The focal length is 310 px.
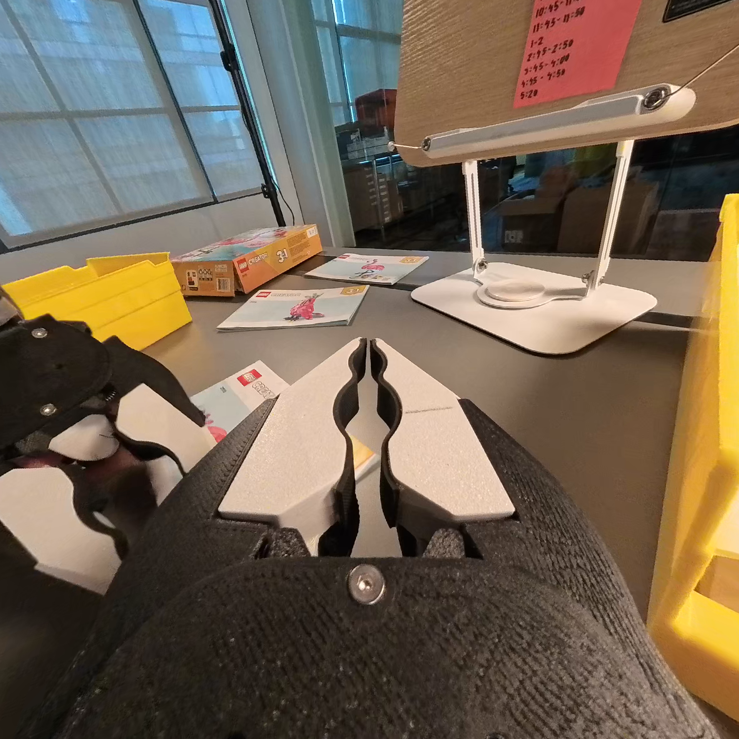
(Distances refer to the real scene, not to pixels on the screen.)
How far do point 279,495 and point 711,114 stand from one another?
12.63 inches

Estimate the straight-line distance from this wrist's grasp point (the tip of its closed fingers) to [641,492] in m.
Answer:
0.163

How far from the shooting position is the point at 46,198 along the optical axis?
214.5 cm

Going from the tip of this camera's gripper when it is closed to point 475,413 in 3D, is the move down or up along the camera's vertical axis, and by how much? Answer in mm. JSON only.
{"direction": "down", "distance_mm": 27}

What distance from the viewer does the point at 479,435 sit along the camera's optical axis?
0.083m

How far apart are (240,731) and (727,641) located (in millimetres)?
116

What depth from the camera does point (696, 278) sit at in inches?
13.25

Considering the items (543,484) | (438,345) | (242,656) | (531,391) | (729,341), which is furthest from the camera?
(438,345)

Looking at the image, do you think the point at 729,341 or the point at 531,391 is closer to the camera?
the point at 729,341

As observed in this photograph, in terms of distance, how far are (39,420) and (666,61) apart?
1.369 feet

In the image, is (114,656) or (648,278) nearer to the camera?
(114,656)

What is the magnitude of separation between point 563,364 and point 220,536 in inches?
10.81

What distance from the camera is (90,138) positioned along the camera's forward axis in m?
2.231

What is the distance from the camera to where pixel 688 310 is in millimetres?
290

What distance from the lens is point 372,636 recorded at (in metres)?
0.045

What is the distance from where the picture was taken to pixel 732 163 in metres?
2.794

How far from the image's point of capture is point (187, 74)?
2567 mm

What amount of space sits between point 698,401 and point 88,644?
18.8 centimetres

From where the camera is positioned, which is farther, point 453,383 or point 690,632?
point 453,383

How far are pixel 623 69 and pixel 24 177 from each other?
3246 millimetres

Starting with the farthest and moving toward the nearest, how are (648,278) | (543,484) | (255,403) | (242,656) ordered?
(648,278)
(255,403)
(543,484)
(242,656)

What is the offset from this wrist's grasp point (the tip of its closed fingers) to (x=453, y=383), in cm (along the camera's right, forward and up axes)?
(7.1, 10.6, -2.5)

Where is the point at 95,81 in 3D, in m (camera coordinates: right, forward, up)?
(-1.929, 2.184, 2.032)

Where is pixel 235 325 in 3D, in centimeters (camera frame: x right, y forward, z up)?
(-18.5, 42.8, 6.1)

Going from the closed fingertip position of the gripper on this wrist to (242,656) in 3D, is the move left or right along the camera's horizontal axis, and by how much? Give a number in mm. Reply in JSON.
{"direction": "left", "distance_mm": 17}

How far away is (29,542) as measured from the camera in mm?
132

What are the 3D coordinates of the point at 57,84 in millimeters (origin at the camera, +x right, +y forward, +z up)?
(-2070, 2060, 1893)
